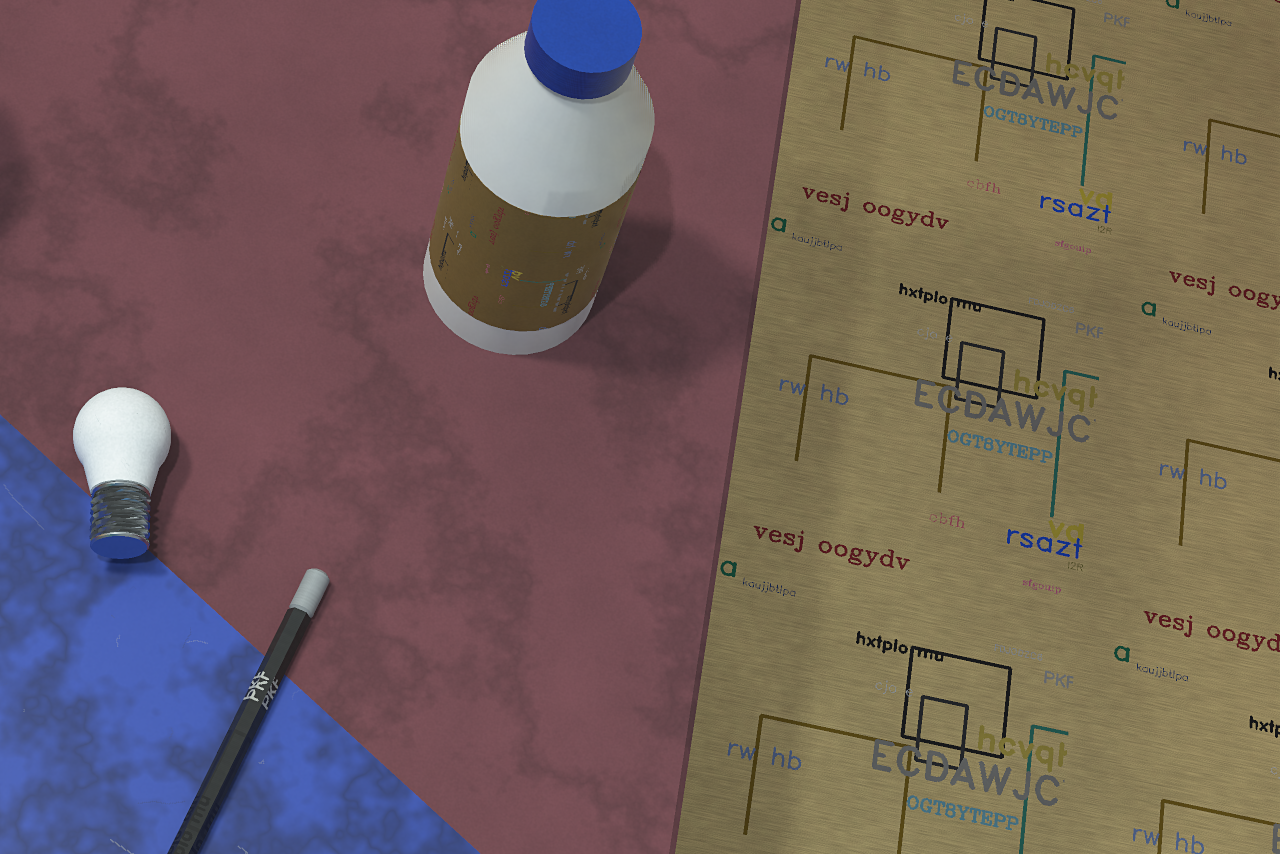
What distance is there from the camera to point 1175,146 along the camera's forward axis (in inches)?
77.38

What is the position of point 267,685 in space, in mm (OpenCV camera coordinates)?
(-104, 72, 877)

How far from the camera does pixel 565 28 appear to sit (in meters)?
0.837

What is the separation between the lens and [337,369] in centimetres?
93.4

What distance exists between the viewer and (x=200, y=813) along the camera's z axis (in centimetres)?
85.7

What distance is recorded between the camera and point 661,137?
0.993 m

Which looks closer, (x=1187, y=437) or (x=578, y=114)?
(x=578, y=114)

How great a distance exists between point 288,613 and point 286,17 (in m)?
0.206

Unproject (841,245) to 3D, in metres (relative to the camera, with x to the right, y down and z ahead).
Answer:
(0.121, -0.109, 1.885)

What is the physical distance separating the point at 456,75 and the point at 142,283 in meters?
0.125

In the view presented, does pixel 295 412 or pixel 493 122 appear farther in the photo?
pixel 295 412

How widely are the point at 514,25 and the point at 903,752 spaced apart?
32.41 inches

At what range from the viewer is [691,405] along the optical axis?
95.1 cm

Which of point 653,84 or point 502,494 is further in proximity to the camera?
point 653,84

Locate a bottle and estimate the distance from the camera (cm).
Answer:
(540, 177), 86.1 cm

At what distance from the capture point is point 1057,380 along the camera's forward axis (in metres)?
1.871

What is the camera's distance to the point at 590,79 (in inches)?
32.89

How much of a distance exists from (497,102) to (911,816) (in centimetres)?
93.7
